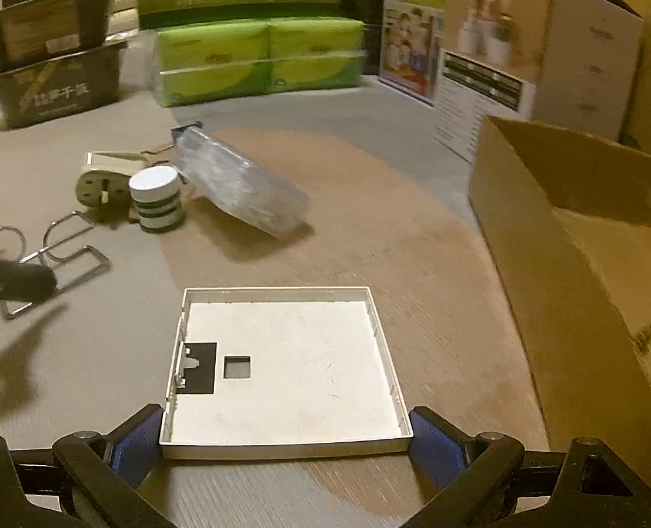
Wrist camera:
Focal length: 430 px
Pixel x=194, y=365 or pixel x=411, y=106, which one's closer?
Answer: Pixel x=194, y=365
What depth would a depth sensor at the camera report for pixel x=258, y=11?
Answer: 50.0 centimetres
Pixel x=310, y=80 and pixel x=454, y=2: which of them is farther from the lens?
Answer: Pixel x=310, y=80
Which is the more faraway one, pixel x=230, y=485 or pixel x=140, y=219?
Answer: Pixel x=140, y=219
